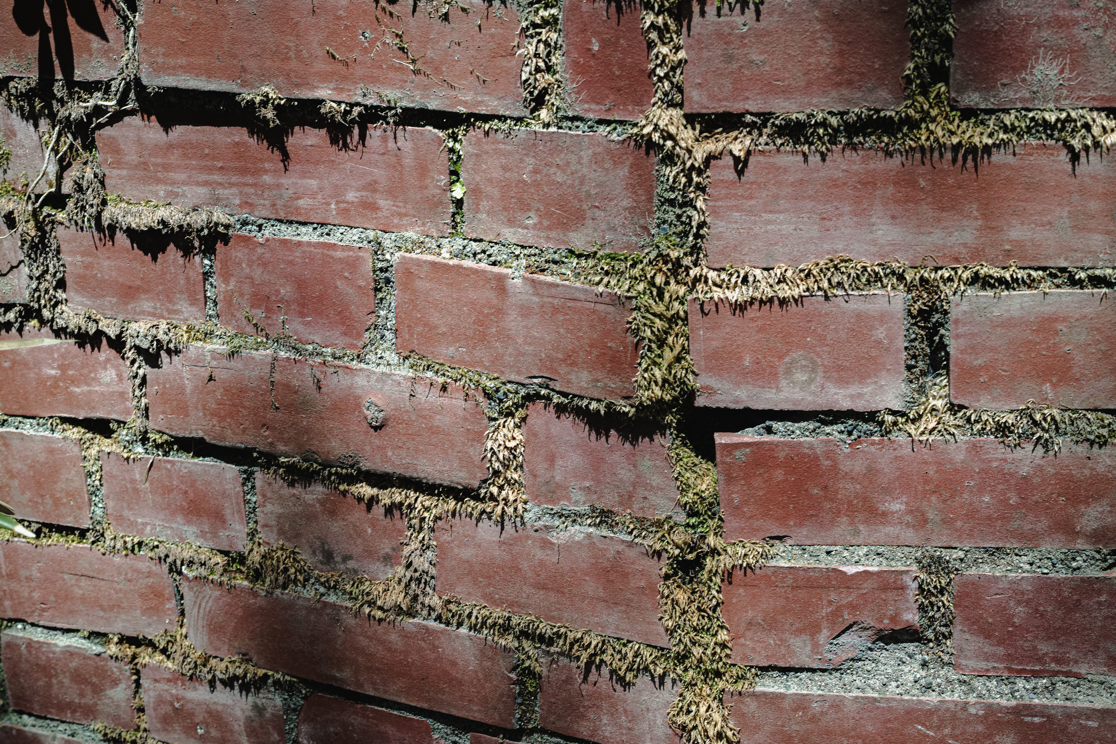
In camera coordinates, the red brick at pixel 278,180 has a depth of 58.1 cm.
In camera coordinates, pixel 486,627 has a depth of 59.8 cm.
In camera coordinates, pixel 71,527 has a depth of 67.3 cm.
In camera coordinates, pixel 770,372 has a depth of 53.2 cm.
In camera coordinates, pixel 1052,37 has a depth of 48.2 cm.
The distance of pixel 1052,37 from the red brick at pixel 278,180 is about 41.0 cm.
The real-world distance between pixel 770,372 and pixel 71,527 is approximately 46.7 cm.
